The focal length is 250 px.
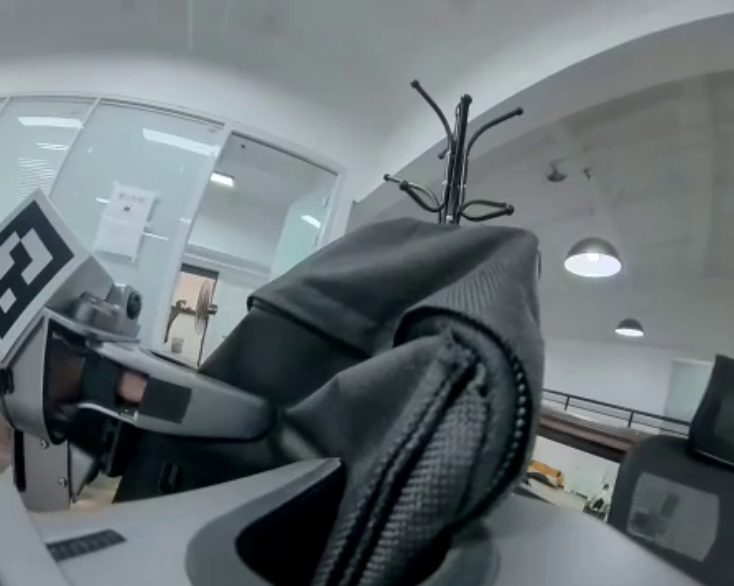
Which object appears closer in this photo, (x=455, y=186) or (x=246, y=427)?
(x=246, y=427)

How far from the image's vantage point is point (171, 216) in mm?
1331

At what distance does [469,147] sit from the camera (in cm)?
58.2

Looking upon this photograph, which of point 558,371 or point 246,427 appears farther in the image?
point 558,371

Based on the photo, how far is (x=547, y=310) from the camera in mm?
4403

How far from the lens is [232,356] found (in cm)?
13.3

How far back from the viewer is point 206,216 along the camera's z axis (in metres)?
3.40

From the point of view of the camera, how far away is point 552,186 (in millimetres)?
2373

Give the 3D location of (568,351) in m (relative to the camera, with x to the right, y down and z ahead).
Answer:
(3.853, 0.950, 3.969)

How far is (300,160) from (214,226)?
2469 millimetres

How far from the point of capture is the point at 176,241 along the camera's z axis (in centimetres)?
133.7

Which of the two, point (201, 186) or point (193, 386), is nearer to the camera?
point (193, 386)

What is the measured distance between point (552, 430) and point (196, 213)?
2.02 metres

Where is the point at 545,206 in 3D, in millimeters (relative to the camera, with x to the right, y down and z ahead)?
(2159, -1119, 2715)

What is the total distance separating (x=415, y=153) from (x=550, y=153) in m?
1.75

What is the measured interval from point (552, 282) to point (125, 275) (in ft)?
18.19

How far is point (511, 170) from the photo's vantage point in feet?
8.34

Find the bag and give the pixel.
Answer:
(377, 300)
